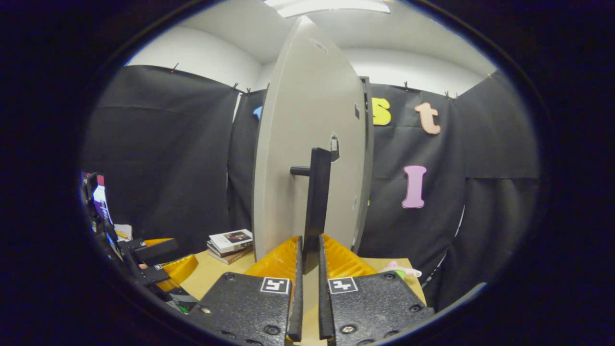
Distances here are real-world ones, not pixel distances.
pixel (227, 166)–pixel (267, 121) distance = 107.7cm
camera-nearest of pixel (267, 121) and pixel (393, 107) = Pixel (267, 121)
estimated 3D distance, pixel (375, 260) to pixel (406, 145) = 84.5cm
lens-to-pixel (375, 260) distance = 77.0cm
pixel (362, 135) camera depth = 38.4cm
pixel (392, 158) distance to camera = 85.0cm
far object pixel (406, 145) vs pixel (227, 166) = Pixel (227, 166)
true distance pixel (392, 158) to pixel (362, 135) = 60.3cm
